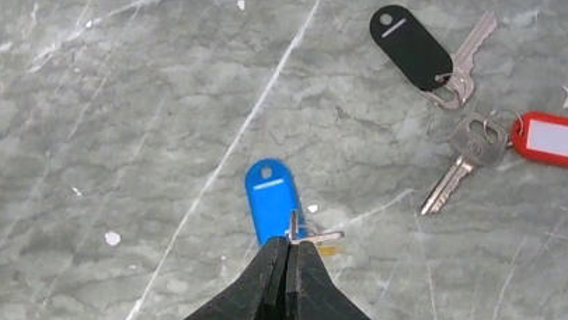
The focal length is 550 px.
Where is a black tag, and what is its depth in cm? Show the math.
Pixel: (428, 65)
Endpoints: (377, 10), (443, 83)
Span in the image = sqrt((443 - 377)^2 + (83 - 10)^2) = 98 px
True span ≈ 4.8 cm
Distance = focal length * true span / span in the image = 550 * 4.8 / 98 = 26.9 cm
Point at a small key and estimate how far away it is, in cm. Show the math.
Pixel: (477, 139)
Endpoints: (436, 213), (490, 121)
Span in the image = sqrt((490 - 436)^2 + (213 - 121)^2) = 107 px
True span ≈ 5.0 cm
Distance = focal length * true span / span in the image = 550 * 5.0 / 107 = 25.7 cm
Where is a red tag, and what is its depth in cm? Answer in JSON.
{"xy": [546, 138], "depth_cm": 25.0}
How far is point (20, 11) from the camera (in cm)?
28.4
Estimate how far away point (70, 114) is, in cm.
27.5
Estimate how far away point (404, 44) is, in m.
0.263
